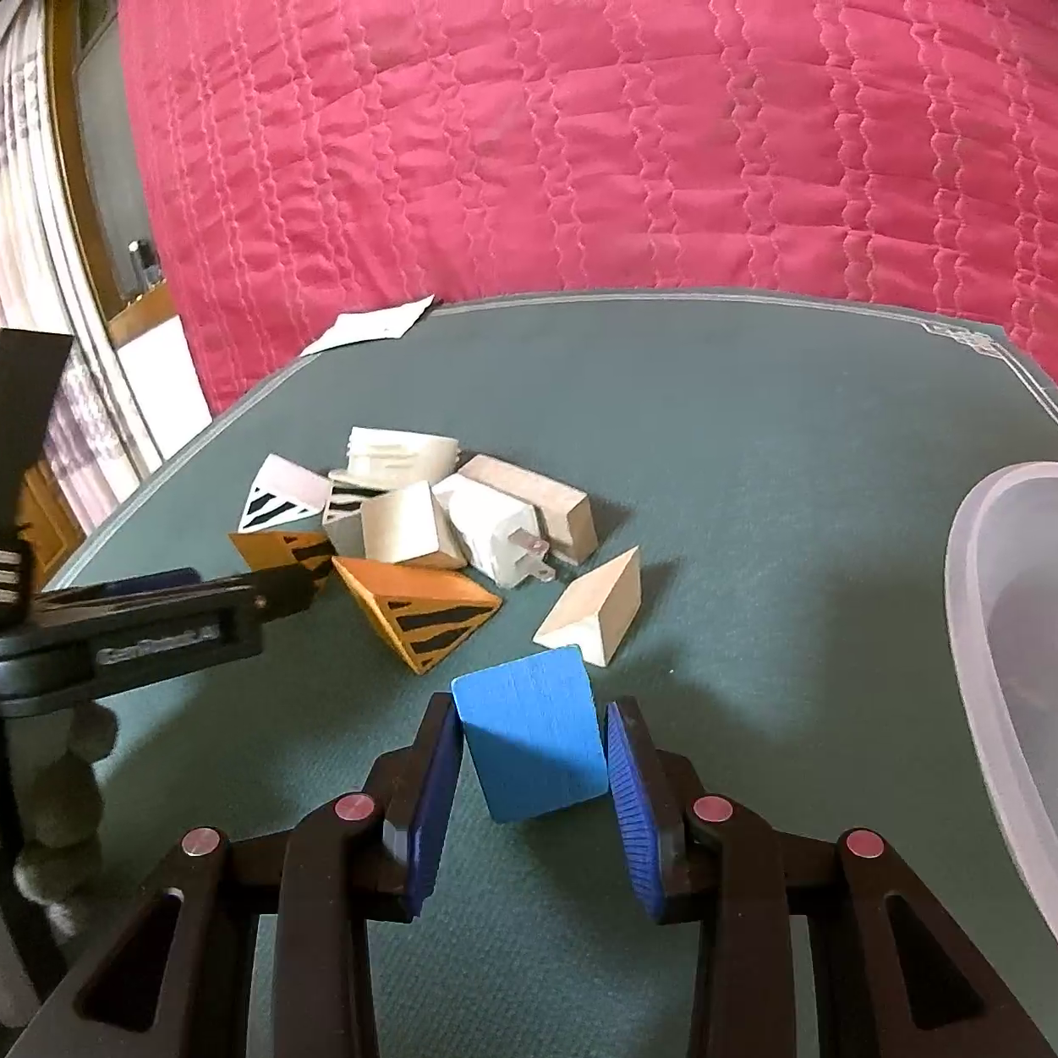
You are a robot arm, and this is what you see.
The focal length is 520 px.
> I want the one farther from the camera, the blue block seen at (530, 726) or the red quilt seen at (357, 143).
The red quilt.
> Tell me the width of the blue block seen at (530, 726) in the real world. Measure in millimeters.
Approximately 29 mm.
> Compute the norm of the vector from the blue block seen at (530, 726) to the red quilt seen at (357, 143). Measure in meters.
Approximately 0.674 m.
